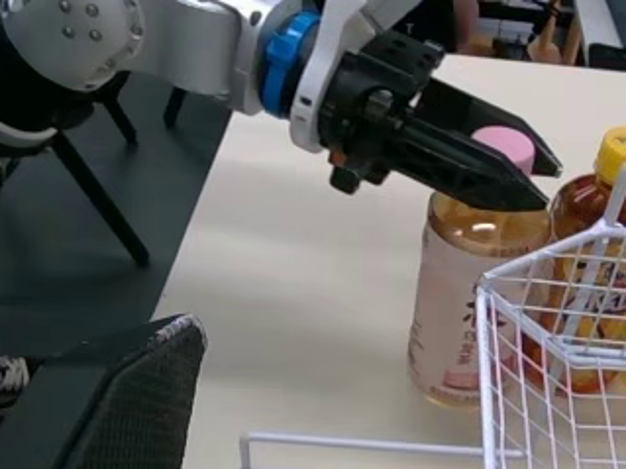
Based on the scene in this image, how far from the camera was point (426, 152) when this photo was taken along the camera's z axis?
33.4 centimetres

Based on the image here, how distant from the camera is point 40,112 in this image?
40.8cm

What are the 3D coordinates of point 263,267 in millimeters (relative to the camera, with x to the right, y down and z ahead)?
(-32, 23, 510)

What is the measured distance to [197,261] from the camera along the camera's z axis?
511 millimetres

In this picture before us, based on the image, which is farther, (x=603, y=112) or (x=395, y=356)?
(x=603, y=112)

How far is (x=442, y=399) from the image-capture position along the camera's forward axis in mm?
421

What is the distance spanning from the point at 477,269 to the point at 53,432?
0.304 m

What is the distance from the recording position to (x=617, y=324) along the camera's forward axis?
15.07 inches

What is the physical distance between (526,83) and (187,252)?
14.60 inches

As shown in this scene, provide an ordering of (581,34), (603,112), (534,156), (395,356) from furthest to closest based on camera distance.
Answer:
1. (581,34)
2. (603,112)
3. (395,356)
4. (534,156)

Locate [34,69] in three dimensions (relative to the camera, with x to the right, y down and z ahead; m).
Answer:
(-0.132, -0.078, 0.386)

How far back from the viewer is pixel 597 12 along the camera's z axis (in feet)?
3.843

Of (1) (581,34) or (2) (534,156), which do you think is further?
(1) (581,34)

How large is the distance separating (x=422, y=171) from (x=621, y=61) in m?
0.846

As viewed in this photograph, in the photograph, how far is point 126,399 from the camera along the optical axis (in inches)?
3.02

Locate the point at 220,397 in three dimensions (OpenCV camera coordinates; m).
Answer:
(-0.051, 0.091, 0.430)

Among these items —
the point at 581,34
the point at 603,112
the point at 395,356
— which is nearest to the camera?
the point at 395,356

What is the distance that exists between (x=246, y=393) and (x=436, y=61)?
208 millimetres

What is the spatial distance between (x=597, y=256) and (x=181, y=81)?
0.227 m

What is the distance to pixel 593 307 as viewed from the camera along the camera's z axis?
0.837ft

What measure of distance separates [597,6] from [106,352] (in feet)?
4.113

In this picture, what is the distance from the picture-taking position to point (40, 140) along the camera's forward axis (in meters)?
0.427
